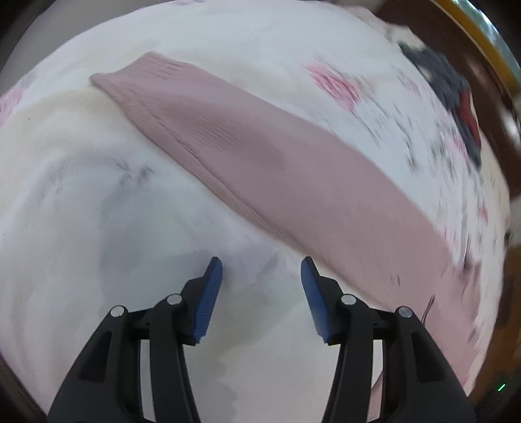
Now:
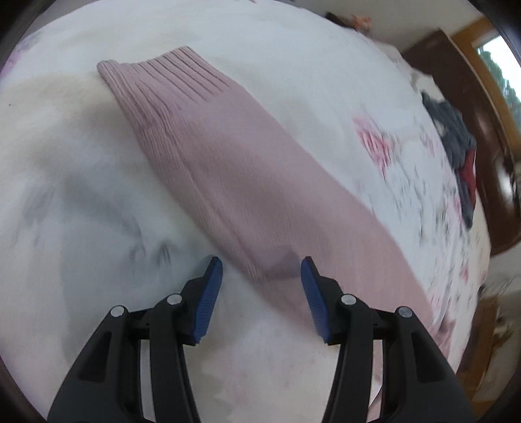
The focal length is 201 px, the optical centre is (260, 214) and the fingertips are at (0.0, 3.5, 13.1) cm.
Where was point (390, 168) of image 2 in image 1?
[360, 104]
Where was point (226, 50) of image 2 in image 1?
[181, 44]
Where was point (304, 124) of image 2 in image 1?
[250, 78]
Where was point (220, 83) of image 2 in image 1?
[176, 67]
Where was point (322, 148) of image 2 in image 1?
[270, 92]
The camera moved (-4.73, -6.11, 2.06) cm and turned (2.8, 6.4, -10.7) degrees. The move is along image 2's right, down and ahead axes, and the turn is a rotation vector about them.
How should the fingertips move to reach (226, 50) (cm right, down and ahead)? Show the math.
Match in image 1: (181, 44)
Lens distortion: too large to triangulate
Depth ≈ 16.2 cm
Right of the camera ≈ -3.7 cm
Down from the camera ≈ -17.8 cm
Offset = (right, down, depth) − fingertips = (-3.7, -17.8, 16.2) − (0.0, 3.5, 13.1) = (-3.7, -21.3, 3.1) cm
Would the fingertips close on that exact spot? no
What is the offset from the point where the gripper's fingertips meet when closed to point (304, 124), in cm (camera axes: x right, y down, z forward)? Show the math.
Match in image 1: (250, 78)
Lens distortion: significant, but it mostly cancels in the depth
Without the rotation = (250, 78) rotated by (-2.8, -6.4, 10.7) degrees = (252, 90)
Shift in x = 252 − 304 = -52 px
Pixels from centre = 252 − 260 = -8 px
Depth = (focal length × move right − pixels from centre × move ahead) ÷ shift = (201 × (-4.73) − (-8) × 2.06) ÷ (-52) = (-950.73 − (-16.48)) ÷ (-52) = -934.25 ÷ (-52) = 18.0 cm
Right of the camera ≈ 4.4 cm
Down from the camera ≈ -8.8 cm
Offset = (right, down, depth) − fingertips = (4.4, -8.8, 18.0) − (0.0, 3.5, 13.1) = (4.4, -12.3, 4.9) cm
Would the fingertips close on that exact spot? no
